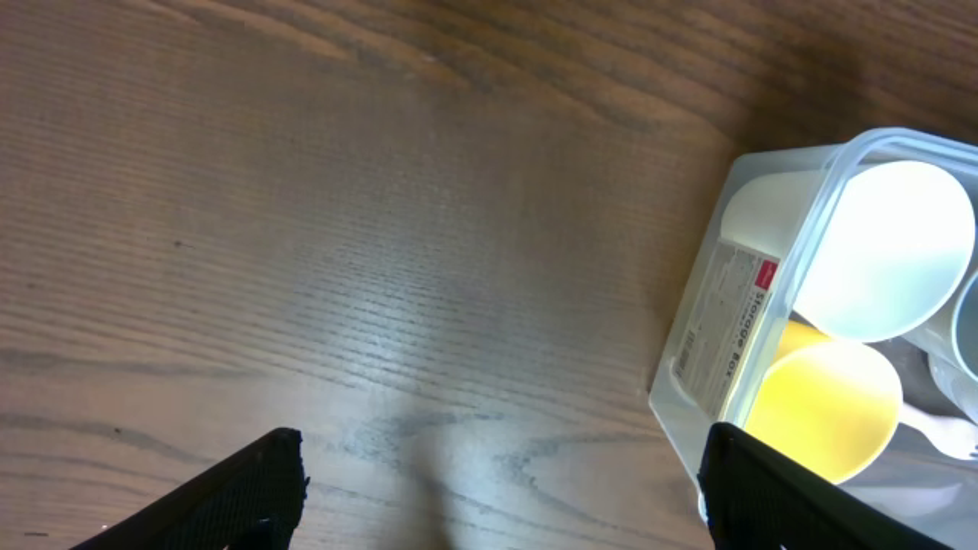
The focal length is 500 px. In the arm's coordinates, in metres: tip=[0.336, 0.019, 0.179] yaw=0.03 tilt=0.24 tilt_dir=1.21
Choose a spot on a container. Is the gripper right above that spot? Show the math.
Container: at (911, 474)
Spot straight below the gripper: (459, 257)
Gap right in the picture ≈ 0.315 m
Gap up in the picture ≈ -0.156 m
Picture right, in the arm's axes = (cos(yaw), sin(yaw)) = (cos(0.03), sin(0.03)) = (1.000, 0.030)
Picture up, in the arm's axes = (-sin(yaw), cos(yaw)) = (-0.030, 1.000)
Move = gap right × picture right + gap up × picture up = 0.315 × (1.000, 0.030) + (-0.156) × (-0.030, 1.000) = (0.320, -0.147) m
New position = tip + move = (0.336, 0.019) + (0.320, -0.147) = (0.656, -0.128) m
Distance to move = √(0.320² + (-0.147)²) = 0.352 m
Lined up (within 0.02 m)? 0.352 ≥ 0.02, so no
